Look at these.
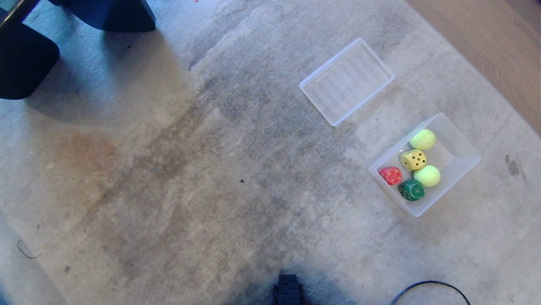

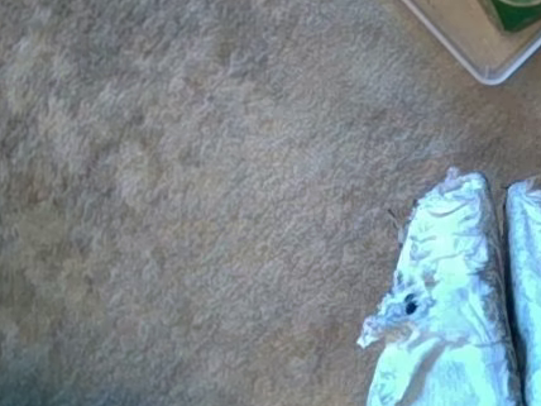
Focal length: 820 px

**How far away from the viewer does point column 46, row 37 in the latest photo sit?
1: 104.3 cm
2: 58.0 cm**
2

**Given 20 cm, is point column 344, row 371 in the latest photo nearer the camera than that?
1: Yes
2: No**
2

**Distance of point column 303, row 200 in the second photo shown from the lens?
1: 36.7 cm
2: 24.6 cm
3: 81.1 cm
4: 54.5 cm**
4

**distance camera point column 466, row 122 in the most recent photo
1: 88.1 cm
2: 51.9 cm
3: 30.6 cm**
2

